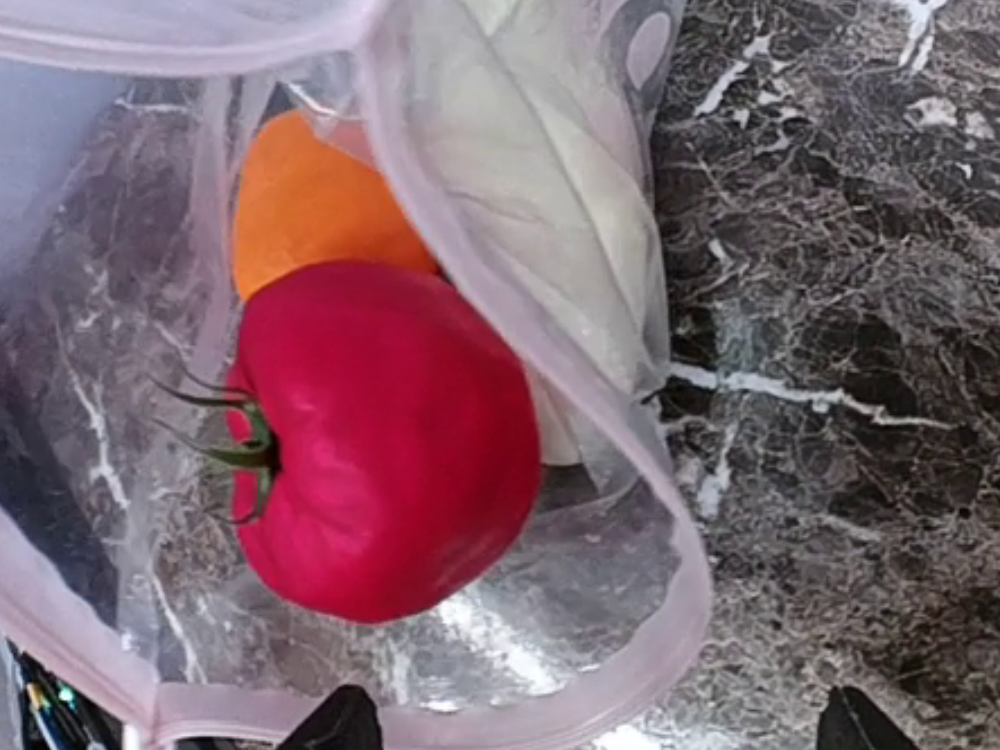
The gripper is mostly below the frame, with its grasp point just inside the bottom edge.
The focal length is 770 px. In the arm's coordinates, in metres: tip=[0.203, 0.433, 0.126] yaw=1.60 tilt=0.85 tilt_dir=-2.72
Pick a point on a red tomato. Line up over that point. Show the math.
Red tomato: at (389, 394)
Spot straight below the gripper: (774, 653)
Gap right in the picture ≈ -0.050 m
Gap up in the picture ≈ 0.054 m
Picture right, in the arm's axes = (cos(yaw), sin(yaw)) = (cos(1.60), sin(1.60)) = (-0.029, 1.000)
Picture up, in the arm's axes = (-sin(yaw), cos(yaw)) = (-1.000, -0.029)
Move = gap right × picture right + gap up × picture up = -0.050 × (-0.029, 1.000) + 0.054 × (-1.000, -0.029) = (-0.053, -0.052) m
New position = tip + move = (0.203, 0.433) + (-0.053, -0.052) = (0.150, 0.381) m
Length of the move = √((-0.053)² + (-0.052)²) = 0.074 m
Already lined up (within 0.02 m)? 0.074 ≥ 0.02, so no
